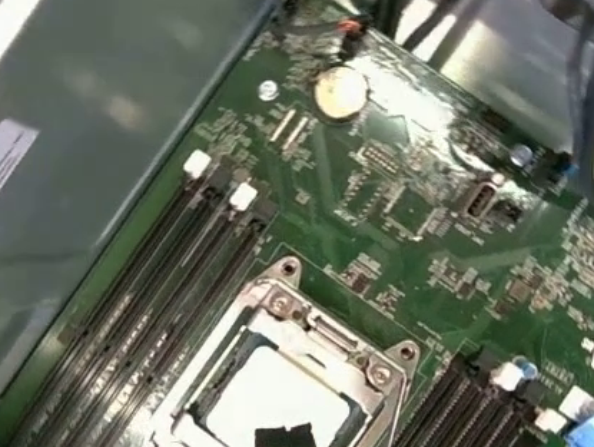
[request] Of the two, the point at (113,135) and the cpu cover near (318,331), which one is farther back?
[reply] The cpu cover near (318,331)
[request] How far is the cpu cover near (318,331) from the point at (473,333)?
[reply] Around 6.0 centimeters
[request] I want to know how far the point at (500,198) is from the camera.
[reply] Around 22.4 centimeters
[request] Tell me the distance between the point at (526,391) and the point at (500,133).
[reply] Around 9.6 centimeters
